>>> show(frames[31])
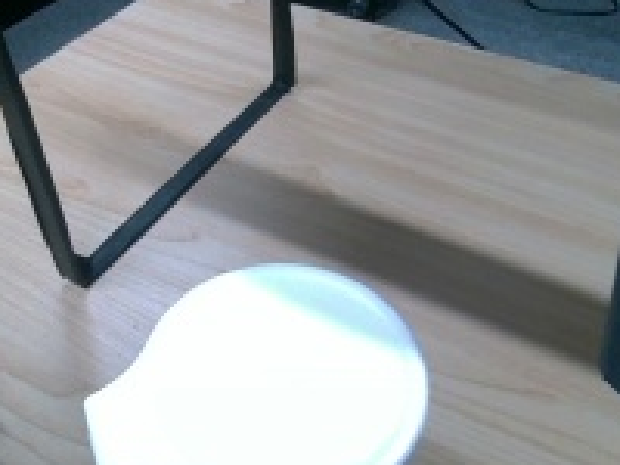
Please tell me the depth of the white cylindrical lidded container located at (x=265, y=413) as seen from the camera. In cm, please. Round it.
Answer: 13 centimeters.
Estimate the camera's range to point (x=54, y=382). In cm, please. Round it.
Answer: 28 centimeters.
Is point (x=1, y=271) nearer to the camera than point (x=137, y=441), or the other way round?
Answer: Point (x=137, y=441).
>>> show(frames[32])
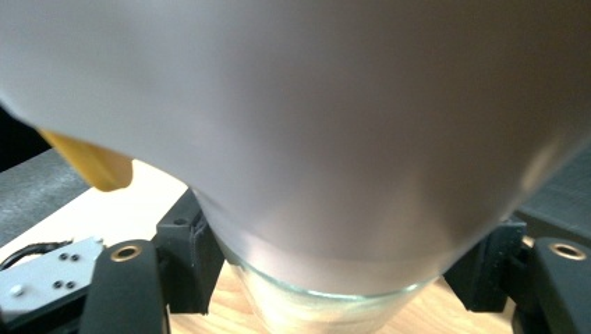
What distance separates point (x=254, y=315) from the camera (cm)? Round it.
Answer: 31 centimeters.
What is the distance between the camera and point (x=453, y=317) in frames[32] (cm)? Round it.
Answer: 30 centimeters.
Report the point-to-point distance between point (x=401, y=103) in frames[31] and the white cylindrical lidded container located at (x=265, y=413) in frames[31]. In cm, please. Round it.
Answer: 32 centimeters.
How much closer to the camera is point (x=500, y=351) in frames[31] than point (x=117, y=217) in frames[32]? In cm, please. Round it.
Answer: 9 centimeters.
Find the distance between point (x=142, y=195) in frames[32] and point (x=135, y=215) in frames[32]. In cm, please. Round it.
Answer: 3 centimeters.
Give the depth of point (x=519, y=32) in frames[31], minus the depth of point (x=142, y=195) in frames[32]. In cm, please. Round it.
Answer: 124 centimeters.
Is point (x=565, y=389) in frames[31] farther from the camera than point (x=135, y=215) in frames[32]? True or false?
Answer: False.
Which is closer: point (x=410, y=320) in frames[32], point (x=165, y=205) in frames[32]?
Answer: Point (x=410, y=320) in frames[32].
